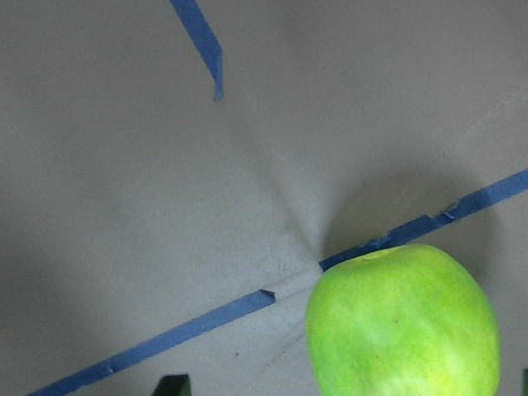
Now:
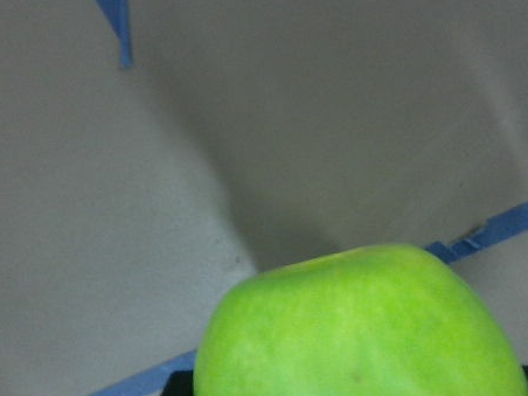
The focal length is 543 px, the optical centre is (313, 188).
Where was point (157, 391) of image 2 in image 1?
[228, 323]
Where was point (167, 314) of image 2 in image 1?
[237, 266]
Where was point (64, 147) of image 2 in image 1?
[173, 149]
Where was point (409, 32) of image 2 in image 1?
[403, 73]
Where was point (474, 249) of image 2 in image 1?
[451, 219]
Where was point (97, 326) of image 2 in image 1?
[187, 274]
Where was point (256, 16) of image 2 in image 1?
[303, 64]
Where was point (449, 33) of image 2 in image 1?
[429, 74]
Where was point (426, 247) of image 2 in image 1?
[417, 218]
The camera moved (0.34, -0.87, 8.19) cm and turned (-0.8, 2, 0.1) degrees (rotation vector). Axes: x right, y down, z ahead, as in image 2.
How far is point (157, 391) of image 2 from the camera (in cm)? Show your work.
In image 1: (228, 323)
Lens distortion: small
Corrected for the turn = (228, 323) rotated by (0.8, -2, -0.1) degrees = (209, 316)
Shift in y = 316 - 391 = -75 px
Pixels from centre = 316 - 188 = 128 px
Depth = (focal length * move down - pixels from centre * move ahead) / shift = (543 * (-0.87) - 128 * 8.19) / (-75) = (-472.41 - 1048.32) / (-75) = -1520.73 / (-75) = 20.3 cm
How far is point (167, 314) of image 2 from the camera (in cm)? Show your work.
In image 1: (237, 266)
Lens distortion: small
Corrected for the turn = (237, 266) rotated by (0.8, -2, -0.1) degrees = (218, 259)
Shift in y = 259 - 314 = -55 px
Pixels from centre = 259 - 188 = 71 px
Depth = (focal length * move down - pixels from centre * move ahead) / shift = (543 * (-0.87) - 71 * 8.19) / (-55) = (-472.41 - 581.49) / (-55) = -1053.9 / (-55) = 19.2 cm
